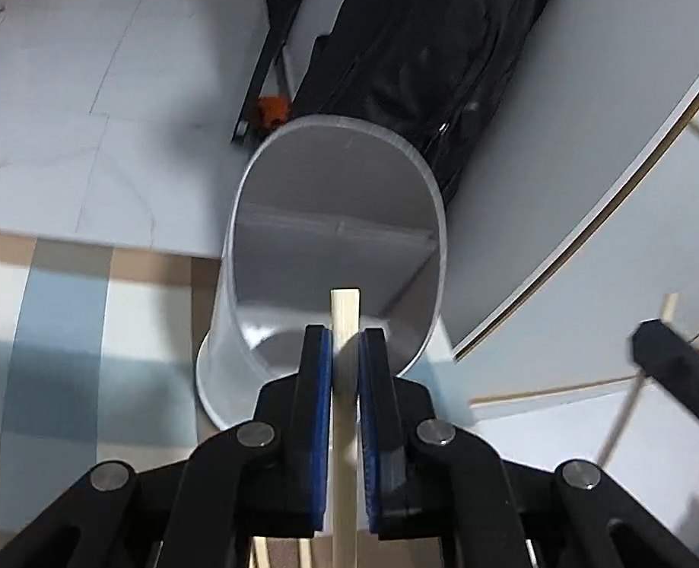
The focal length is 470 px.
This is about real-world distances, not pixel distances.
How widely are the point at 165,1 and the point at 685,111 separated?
1812 mm

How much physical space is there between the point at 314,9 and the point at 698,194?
1.128 metres

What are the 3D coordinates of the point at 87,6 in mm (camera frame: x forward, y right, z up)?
(1251, -933, 953)

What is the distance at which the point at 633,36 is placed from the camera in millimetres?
310

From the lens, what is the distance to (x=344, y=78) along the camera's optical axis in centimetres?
48.5

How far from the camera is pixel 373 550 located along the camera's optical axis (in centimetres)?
26.7

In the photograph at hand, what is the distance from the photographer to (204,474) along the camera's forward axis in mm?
67

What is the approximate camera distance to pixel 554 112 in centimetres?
40.5

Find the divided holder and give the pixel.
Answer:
(335,258)

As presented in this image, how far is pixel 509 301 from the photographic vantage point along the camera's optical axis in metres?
0.470

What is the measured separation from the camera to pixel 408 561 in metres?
0.269

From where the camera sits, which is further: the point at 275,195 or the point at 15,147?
the point at 15,147

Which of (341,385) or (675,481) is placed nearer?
(341,385)

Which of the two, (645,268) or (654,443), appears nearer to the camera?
(645,268)

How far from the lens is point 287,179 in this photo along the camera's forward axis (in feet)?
0.734

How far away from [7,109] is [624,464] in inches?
69.84

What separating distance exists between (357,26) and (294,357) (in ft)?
1.352

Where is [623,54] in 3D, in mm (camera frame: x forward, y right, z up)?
(324, 244, 193)
